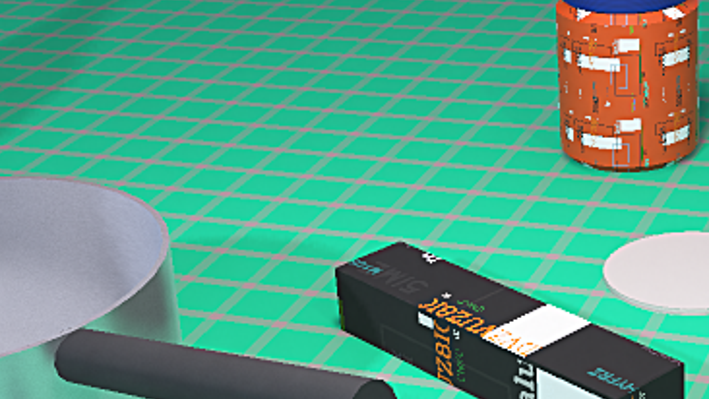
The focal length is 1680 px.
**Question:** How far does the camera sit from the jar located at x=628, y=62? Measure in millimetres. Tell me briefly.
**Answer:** It's about 1021 mm away.

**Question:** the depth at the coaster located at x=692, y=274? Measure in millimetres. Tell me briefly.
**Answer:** 907 mm, roughly.

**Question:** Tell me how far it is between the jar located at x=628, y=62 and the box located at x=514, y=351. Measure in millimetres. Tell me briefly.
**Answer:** About 305 mm apart.

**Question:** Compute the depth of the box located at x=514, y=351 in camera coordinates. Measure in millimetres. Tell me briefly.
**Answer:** Depth: 775 mm.

